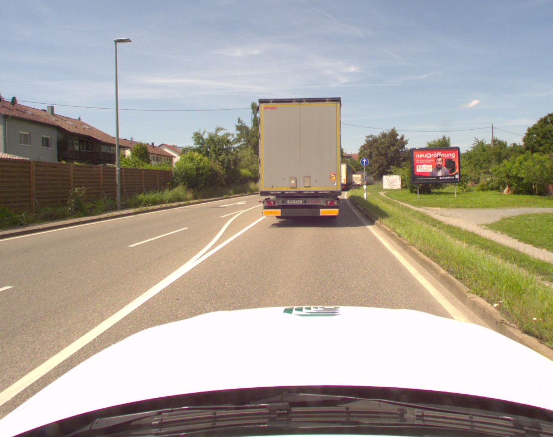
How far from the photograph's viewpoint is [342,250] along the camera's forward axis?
7300mm

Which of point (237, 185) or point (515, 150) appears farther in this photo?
point (515, 150)

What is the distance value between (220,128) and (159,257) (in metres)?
28.2

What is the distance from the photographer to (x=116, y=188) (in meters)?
17.0

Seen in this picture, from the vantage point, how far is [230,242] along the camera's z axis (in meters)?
8.53

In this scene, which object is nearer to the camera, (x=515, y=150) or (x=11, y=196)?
(x=11, y=196)

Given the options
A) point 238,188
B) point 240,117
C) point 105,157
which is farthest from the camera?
point 240,117

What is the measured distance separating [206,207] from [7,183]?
886 cm

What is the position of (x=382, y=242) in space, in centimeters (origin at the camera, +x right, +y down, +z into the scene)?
(248, 54, 794)

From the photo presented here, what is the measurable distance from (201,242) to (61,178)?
8.66m

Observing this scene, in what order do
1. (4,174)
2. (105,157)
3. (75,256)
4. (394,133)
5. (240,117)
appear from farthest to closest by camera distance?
(240,117), (394,133), (105,157), (4,174), (75,256)

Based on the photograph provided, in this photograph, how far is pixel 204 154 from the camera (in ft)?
105

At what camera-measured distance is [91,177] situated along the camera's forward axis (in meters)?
15.9

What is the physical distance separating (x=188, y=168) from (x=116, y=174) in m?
7.55

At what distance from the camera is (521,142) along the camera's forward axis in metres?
62.3

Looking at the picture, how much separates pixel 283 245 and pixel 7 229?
843 cm

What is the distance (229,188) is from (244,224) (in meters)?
21.6

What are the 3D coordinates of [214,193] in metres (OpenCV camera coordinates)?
(-4.90, -2.11, 28.66)

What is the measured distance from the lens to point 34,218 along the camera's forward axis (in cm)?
1251

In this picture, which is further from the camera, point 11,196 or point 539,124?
point 539,124

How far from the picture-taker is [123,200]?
18.2 metres

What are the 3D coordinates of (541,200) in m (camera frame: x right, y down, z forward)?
(18.02, -1.13, 22.03)

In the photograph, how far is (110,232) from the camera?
10.8 meters
